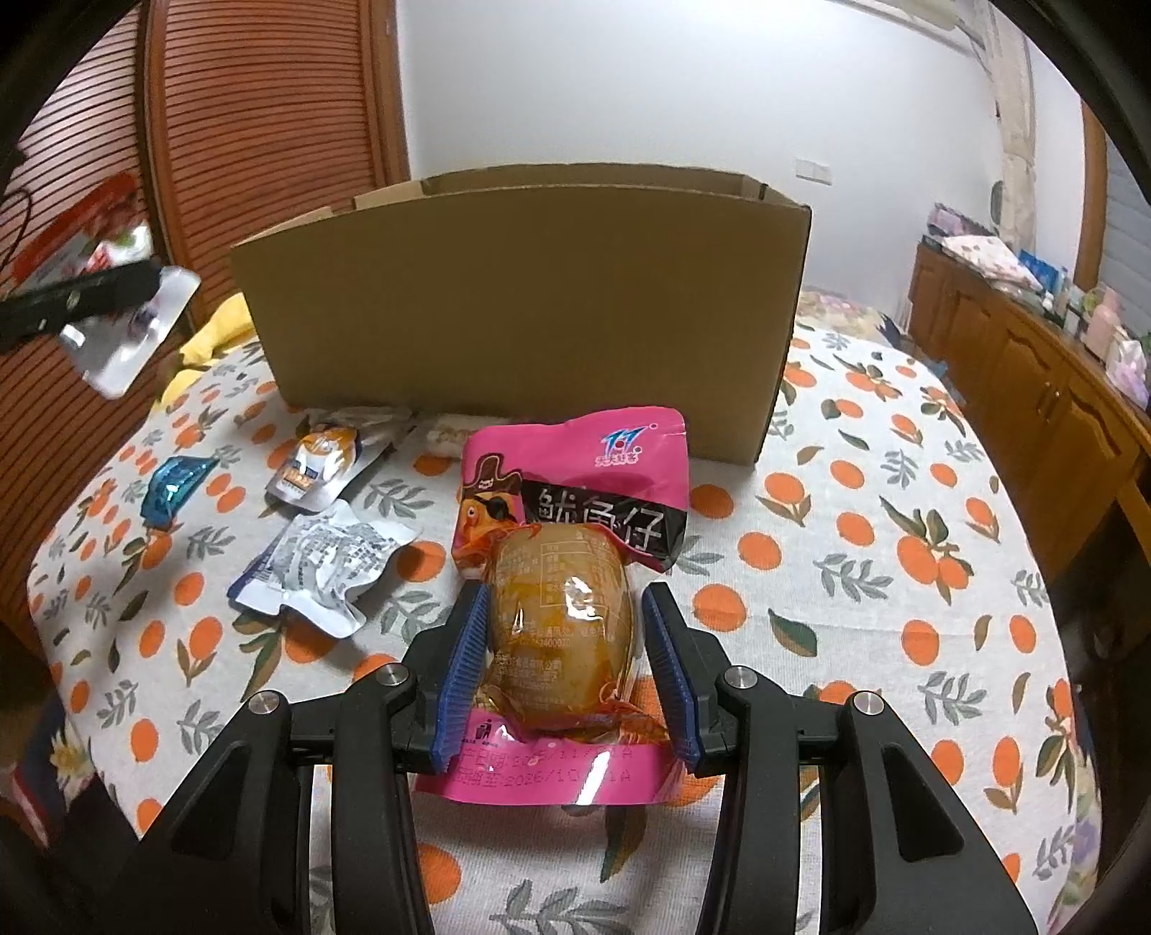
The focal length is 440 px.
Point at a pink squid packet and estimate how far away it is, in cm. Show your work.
Pixel: (613, 469)
Edges: (461, 487), (688, 488)
Apparent size = √((688 − 461)² + (488 − 487)²) = 227 px
Actual size ≈ 6.6 cm
Distance = focal length × actual size ÷ apparent size = 440 × 6.6 ÷ 227 = 12.8 cm
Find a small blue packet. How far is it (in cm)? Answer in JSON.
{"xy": [189, 472], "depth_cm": 20.4}
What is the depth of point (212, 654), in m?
0.129
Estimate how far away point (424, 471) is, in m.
0.207
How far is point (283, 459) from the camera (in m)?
0.221
